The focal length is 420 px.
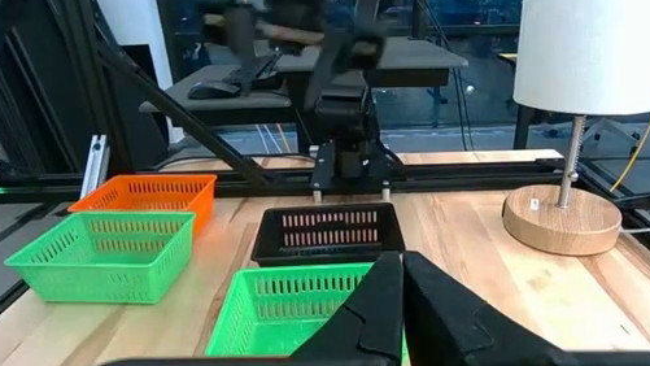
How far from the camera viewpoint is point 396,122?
3528 mm

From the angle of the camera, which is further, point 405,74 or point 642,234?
point 405,74

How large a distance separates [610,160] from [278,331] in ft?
10.989

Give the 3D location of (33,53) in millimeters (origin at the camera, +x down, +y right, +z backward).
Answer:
(-684, -1542, -2383)

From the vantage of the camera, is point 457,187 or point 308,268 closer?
point 308,268

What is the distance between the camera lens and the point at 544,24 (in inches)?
16.43

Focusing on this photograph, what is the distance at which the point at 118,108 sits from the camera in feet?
2.110

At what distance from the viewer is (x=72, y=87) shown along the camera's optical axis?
260.5 centimetres

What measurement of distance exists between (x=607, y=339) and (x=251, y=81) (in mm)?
974

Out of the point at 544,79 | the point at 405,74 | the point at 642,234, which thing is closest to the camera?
the point at 544,79

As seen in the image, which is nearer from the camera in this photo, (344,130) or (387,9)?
(387,9)

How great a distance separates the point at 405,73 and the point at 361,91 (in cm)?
45.4

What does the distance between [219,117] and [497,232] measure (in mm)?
717

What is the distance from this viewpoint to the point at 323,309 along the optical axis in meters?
0.402

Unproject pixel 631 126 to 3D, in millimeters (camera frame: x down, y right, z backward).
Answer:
(-476, 2561, -3271)

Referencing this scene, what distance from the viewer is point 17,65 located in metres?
2.319

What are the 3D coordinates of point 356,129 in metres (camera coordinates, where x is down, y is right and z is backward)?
(-0.080, 0.048, -0.628)

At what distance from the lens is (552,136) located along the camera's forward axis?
10.457 feet

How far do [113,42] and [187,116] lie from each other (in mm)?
143

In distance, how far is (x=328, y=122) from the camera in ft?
2.066

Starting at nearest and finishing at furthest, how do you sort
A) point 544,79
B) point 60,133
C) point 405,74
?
1. point 544,79
2. point 405,74
3. point 60,133

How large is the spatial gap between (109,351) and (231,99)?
748mm

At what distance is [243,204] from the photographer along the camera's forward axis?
2.143ft
